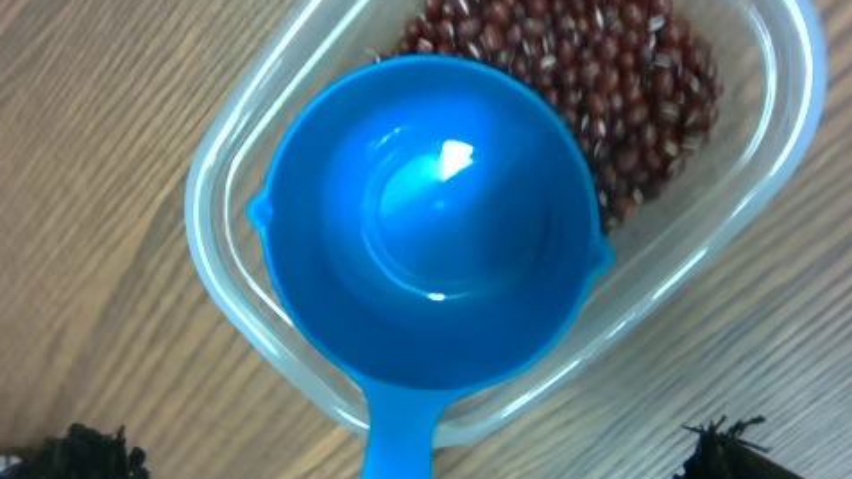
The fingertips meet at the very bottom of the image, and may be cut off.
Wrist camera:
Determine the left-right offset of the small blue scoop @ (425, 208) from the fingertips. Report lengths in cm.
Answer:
0.4 cm right
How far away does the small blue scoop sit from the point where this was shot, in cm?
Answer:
18.1 cm
